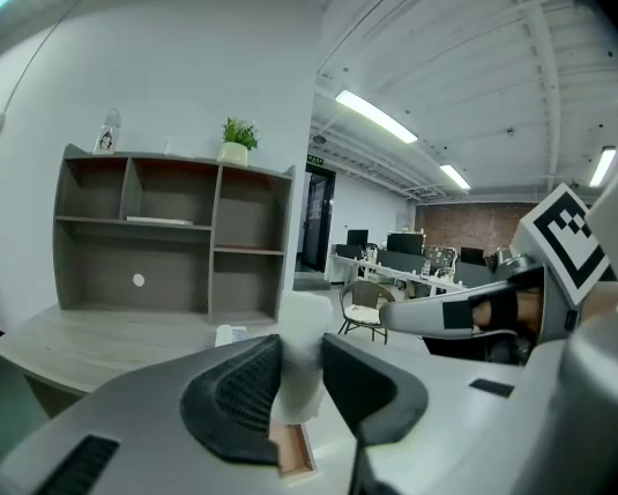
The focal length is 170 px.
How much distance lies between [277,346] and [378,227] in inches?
163.31

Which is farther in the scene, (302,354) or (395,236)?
(395,236)

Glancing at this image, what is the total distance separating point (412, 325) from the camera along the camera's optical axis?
0.116 meters

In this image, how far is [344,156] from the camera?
307.6 cm

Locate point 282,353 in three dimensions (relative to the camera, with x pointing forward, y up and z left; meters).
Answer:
(0.095, -0.065, 0.016)

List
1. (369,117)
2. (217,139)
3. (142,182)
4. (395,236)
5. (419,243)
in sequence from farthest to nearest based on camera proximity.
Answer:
(395,236) > (419,243) > (369,117) > (217,139) > (142,182)

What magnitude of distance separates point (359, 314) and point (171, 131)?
169.7 cm

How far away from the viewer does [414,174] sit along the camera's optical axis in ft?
9.847

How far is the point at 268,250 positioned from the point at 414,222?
4.815 metres

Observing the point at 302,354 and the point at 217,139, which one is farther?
the point at 217,139

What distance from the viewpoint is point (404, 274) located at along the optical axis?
6.565 feet

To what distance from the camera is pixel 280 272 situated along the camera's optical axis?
61.7 cm

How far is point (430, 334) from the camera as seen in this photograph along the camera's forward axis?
10.3 centimetres

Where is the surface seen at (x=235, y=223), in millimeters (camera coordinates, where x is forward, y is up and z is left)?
(615, 90, 276)

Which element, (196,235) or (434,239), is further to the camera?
(434,239)

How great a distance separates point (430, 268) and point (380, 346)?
2.313 metres

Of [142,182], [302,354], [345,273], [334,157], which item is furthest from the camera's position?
[345,273]

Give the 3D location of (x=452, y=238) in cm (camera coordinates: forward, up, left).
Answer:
(345.7, 21.2, -333.6)

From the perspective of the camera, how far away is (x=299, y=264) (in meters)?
3.904

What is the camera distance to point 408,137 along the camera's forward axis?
1636 mm

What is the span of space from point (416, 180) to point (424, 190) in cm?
76.9

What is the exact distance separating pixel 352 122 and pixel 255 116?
6.599 feet

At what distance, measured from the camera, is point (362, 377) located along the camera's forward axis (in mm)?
63
